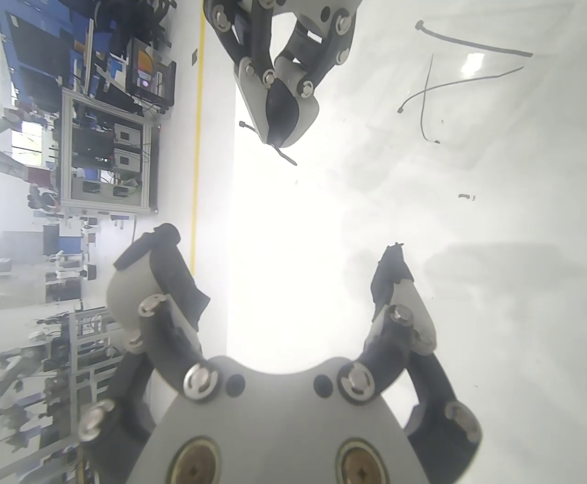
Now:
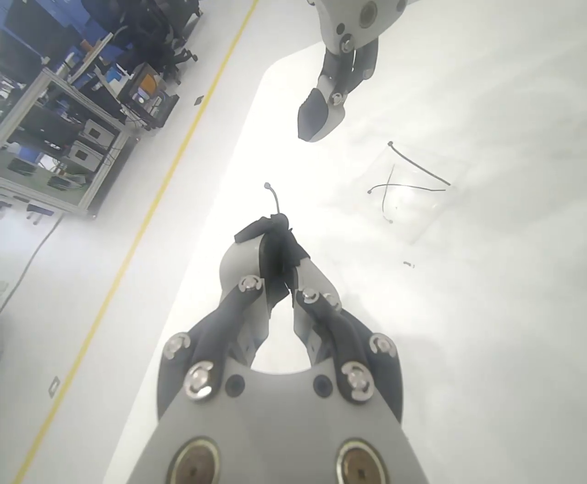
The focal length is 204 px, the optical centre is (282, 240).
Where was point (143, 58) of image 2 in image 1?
[128, 33]
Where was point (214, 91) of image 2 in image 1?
[205, 37]
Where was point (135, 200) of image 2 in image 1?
[179, 187]
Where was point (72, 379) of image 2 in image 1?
hidden
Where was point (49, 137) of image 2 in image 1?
[96, 153]
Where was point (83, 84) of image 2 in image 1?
[96, 89]
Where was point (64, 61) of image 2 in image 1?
[73, 74]
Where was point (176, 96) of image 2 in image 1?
[173, 63]
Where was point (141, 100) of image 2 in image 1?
[145, 83]
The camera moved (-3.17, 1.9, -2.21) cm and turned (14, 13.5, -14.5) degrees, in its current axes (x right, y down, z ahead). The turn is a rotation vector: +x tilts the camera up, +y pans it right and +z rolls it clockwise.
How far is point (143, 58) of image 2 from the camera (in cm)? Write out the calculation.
Same point in image 1: (128, 33)
Lens distortion: small
Corrected for the turn = (128, 33) rotated by (-14, -13.5, 14.5) degrees = (138, 57)
Parallax in x = 138 - 143 = -5 px, too small to triangulate
Estimated depth ≈ 263.3 cm
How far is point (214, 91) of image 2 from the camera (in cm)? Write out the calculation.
Same point in image 1: (205, 37)
Lens distortion: small
Corrected for the turn = (205, 37) rotated by (-14, -13.5, 14.5) degrees = (210, 91)
Parallax in x = 210 - 214 = -4 px, too small to triangulate
Estimated depth ≈ 219.9 cm
